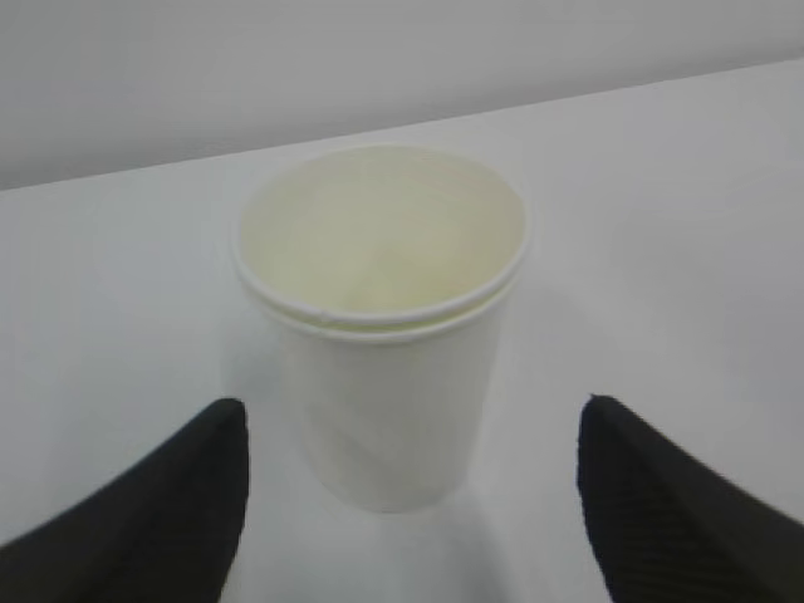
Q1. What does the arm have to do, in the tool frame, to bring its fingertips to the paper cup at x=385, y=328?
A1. 6 mm to the left, 26 mm up, 5 mm forward

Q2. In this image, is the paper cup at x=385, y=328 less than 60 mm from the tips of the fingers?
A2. yes

